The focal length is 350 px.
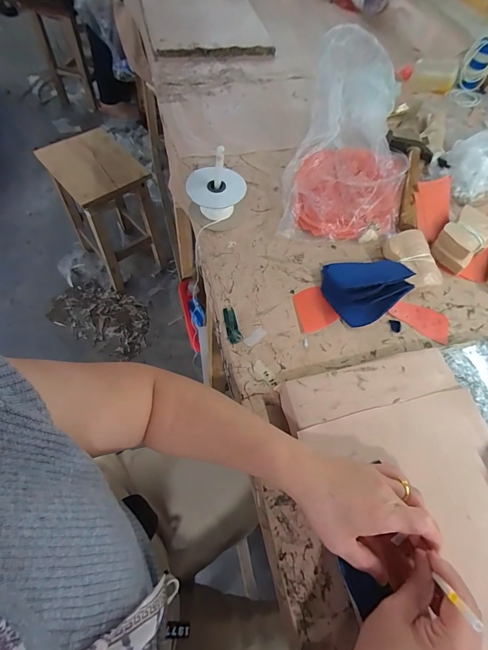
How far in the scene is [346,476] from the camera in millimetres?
329

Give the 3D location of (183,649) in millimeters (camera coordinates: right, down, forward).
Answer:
(-74, 399, 431)

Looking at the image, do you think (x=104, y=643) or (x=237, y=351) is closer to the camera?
(x=104, y=643)

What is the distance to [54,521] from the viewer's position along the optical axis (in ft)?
0.801

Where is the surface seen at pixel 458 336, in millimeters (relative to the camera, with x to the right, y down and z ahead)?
(303, 16, 495)

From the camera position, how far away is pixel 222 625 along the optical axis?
463 mm

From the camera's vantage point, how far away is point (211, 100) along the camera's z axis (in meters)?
0.748

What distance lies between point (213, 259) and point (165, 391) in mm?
239

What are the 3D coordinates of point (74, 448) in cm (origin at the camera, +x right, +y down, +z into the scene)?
(-13.3, 9.7, 27.5)

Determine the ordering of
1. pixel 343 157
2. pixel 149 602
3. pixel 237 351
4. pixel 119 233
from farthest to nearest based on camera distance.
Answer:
pixel 119 233 → pixel 343 157 → pixel 237 351 → pixel 149 602

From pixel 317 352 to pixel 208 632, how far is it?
38.7cm

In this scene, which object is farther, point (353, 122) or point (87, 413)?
point (353, 122)

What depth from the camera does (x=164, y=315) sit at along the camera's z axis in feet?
4.259

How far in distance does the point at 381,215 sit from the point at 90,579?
598mm

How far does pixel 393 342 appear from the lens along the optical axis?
0.482 m

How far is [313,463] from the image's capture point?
339 mm

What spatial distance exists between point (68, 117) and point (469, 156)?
6.233 ft

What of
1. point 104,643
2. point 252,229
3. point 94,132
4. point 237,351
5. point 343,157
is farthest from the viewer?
point 94,132

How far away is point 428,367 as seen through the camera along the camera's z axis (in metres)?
0.444

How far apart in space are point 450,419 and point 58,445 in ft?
1.325

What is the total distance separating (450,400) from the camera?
418 mm

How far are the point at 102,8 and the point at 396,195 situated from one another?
1477 mm

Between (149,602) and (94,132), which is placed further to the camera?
(94,132)
